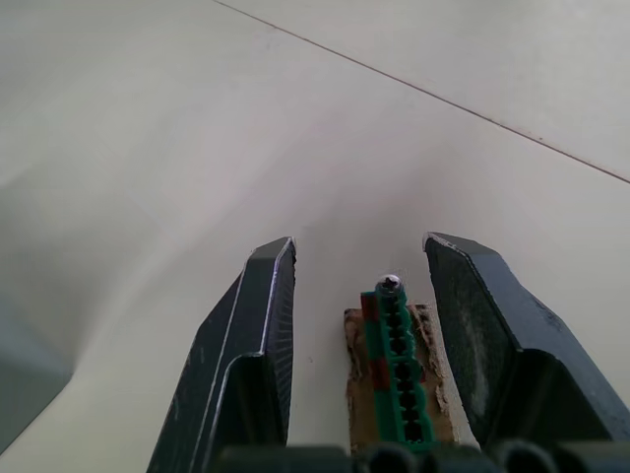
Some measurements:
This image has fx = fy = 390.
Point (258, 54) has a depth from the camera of 8 inches.
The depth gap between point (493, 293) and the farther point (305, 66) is 5 inches.
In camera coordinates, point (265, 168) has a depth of 6 inches.
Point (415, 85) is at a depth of 7 inches.
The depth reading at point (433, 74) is 7 inches.
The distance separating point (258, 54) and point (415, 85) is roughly 3 inches.
